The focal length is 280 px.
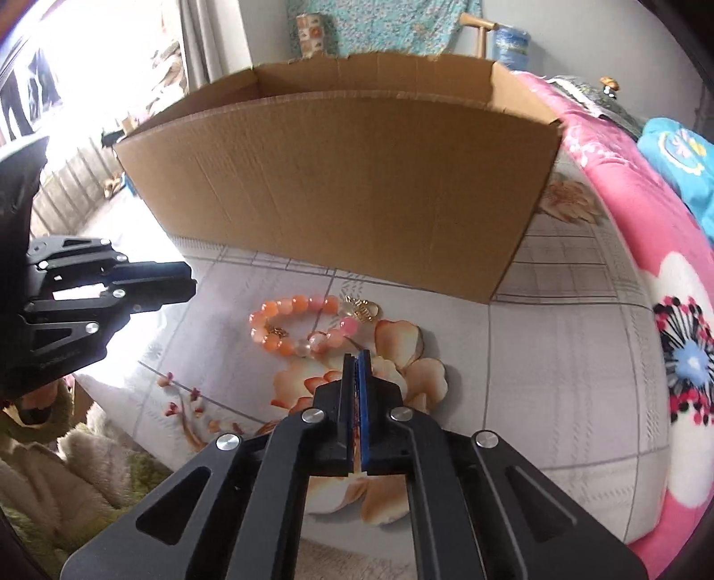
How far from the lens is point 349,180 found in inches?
4.39

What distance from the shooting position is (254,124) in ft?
0.316

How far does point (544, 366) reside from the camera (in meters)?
0.120

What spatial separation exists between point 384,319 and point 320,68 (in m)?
0.290

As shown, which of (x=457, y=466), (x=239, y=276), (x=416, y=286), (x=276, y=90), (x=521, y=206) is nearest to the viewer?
(x=457, y=466)

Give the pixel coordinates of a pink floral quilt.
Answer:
(646, 249)

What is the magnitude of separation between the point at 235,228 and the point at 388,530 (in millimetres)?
201

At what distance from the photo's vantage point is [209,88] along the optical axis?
206 mm

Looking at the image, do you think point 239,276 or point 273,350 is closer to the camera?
point 273,350

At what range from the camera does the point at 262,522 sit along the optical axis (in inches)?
1.55

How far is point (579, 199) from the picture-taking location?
0.584 ft

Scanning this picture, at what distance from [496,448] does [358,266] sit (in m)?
0.127

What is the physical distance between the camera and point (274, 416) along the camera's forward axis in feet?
0.418

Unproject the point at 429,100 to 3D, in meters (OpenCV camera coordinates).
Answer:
(0.025, -0.063, 0.070)

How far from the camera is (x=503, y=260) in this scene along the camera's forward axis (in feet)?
0.387

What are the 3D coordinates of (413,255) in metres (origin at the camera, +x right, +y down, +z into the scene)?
(0.031, -0.021, 0.139)

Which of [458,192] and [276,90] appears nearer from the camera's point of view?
[458,192]

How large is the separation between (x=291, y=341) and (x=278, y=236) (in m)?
0.066
